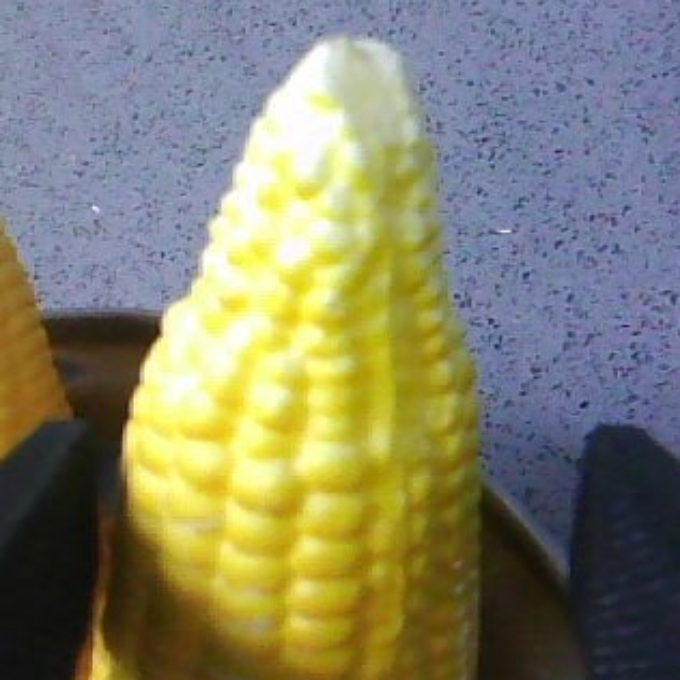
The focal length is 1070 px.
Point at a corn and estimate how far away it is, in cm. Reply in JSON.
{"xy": [289, 629], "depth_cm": 10.8}
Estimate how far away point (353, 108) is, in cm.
10.1
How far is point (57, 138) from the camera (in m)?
0.443
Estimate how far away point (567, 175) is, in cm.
34.0
